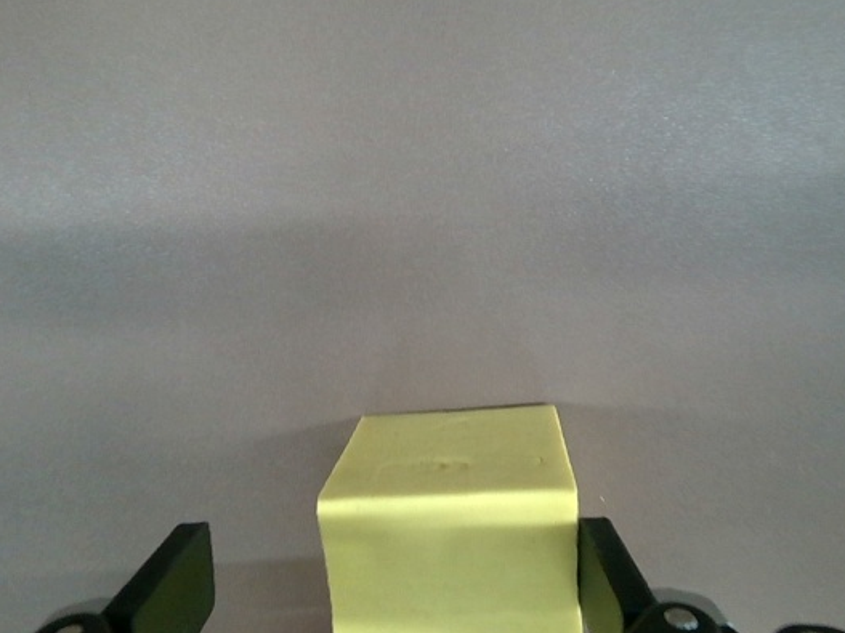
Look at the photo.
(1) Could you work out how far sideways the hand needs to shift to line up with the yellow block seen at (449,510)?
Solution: I'd say 1.4 centimetres to the right.
